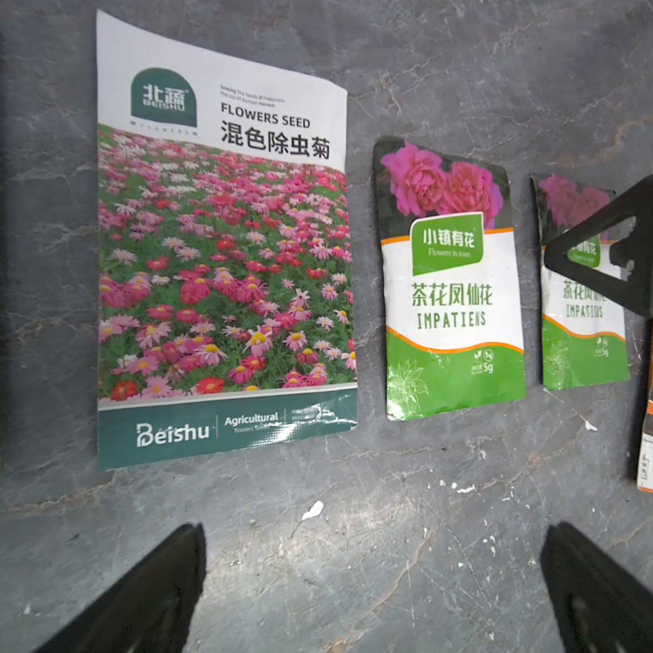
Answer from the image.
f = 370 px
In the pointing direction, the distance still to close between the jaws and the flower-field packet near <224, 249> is 10.3 centimeters.
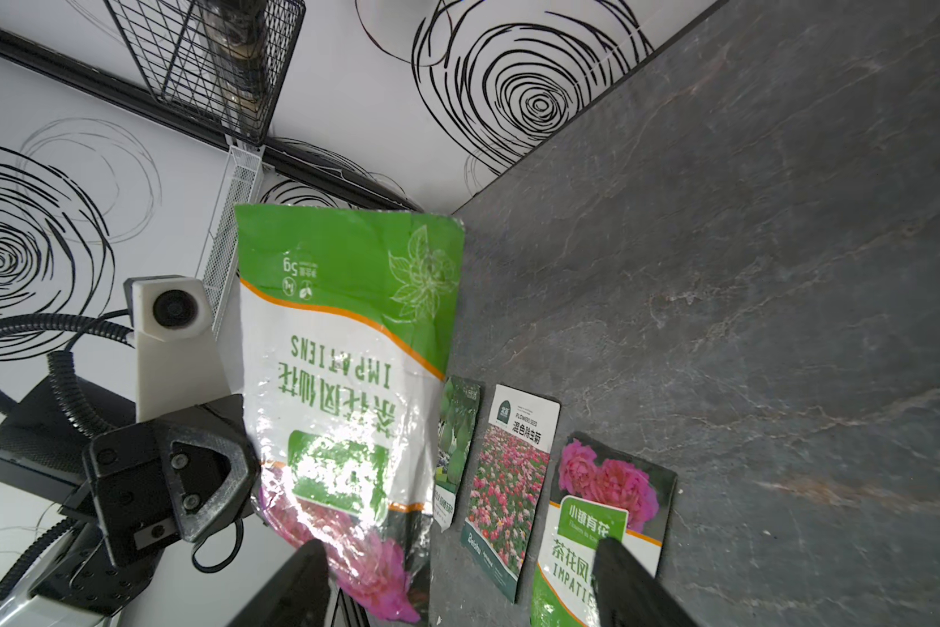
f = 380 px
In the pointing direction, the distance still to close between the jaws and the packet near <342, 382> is 5.5 centimeters.
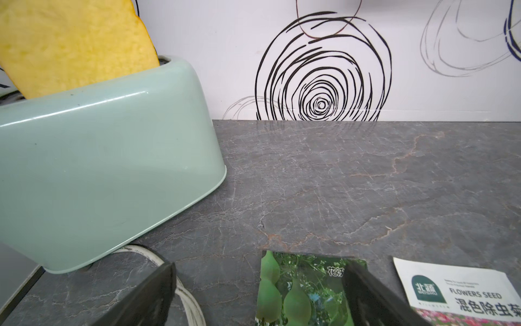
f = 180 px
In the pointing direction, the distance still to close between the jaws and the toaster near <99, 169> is 8.4 centimeters.
